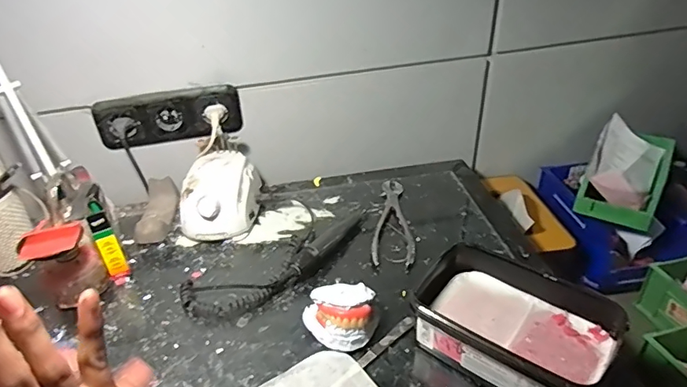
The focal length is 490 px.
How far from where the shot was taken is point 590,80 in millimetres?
906

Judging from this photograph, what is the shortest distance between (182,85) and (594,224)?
67.9 cm

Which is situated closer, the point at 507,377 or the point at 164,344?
the point at 507,377

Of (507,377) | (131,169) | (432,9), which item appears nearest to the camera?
(507,377)

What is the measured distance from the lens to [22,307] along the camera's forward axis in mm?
259

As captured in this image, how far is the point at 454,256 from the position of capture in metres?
0.572

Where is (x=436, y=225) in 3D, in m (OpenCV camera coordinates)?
(0.132, 0.045, 0.709)

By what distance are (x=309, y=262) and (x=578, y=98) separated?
0.617 meters

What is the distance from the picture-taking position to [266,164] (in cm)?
80.3

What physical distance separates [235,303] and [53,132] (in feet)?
1.296

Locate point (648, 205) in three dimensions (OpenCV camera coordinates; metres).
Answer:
(0.431, 0.017, 0.727)

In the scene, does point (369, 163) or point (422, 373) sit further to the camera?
point (369, 163)

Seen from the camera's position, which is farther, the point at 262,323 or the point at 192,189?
the point at 192,189

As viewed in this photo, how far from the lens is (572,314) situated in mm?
524

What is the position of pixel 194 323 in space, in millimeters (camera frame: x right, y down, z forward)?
(-177, 154, 563)

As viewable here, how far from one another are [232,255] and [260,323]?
0.424ft

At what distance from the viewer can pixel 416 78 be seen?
0.777 metres

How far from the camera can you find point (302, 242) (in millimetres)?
662

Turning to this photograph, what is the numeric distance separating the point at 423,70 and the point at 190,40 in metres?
0.357

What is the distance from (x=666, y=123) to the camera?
0.932 metres

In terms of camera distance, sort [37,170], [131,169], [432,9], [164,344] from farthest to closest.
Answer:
1. [432,9]
2. [131,169]
3. [37,170]
4. [164,344]

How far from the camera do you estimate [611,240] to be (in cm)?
80.4

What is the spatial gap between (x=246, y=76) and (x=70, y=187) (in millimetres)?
312
